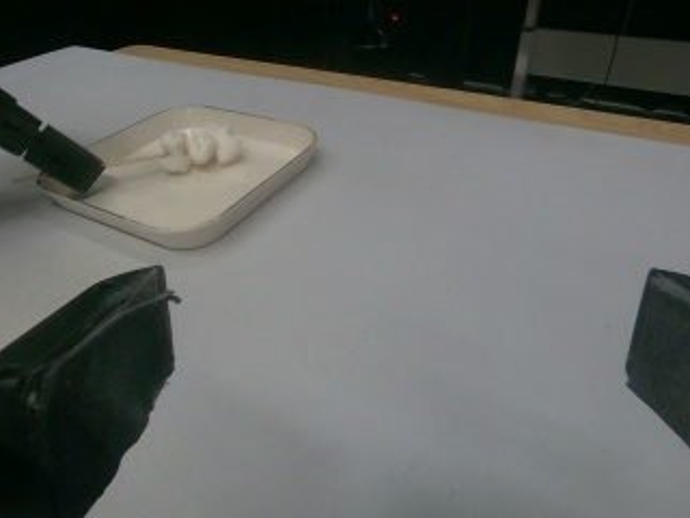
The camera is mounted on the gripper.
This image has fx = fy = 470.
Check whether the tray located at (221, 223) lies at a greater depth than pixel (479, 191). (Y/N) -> N
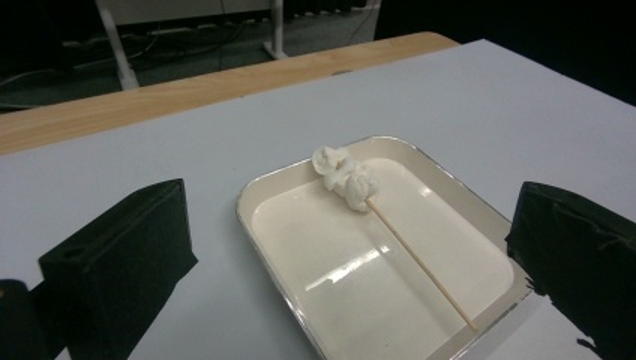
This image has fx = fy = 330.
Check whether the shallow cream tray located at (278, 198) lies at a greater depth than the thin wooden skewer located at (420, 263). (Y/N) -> Y
